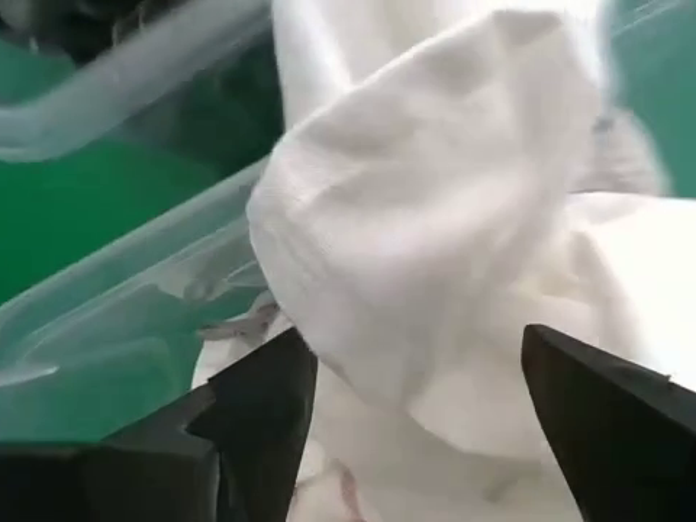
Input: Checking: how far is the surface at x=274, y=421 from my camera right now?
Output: 80 mm.
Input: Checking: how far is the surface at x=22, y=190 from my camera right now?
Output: 265 mm.
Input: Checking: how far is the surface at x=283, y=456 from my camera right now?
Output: 84 mm.
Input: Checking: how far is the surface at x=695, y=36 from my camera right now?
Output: 225 mm.
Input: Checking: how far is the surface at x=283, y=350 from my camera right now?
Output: 90 mm.
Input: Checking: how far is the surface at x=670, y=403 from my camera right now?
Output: 64 mm.
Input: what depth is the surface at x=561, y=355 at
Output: 89 mm.
